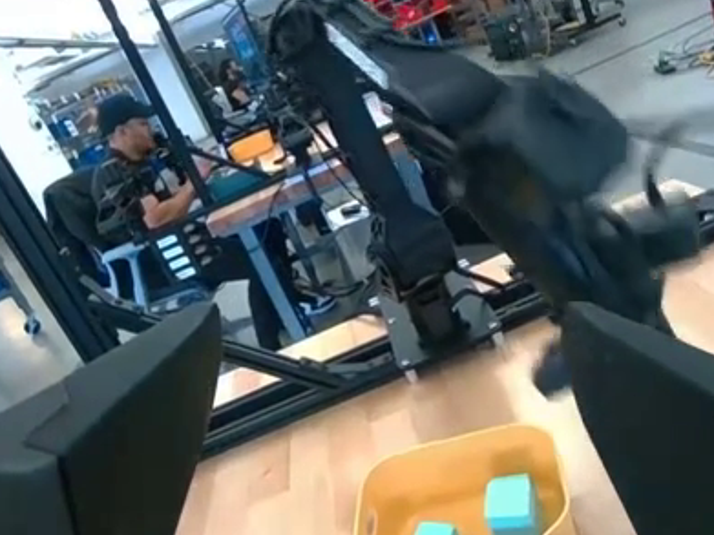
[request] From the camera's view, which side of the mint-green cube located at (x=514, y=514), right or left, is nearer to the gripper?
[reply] left
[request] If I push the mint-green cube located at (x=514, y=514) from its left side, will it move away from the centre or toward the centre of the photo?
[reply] away from the centre
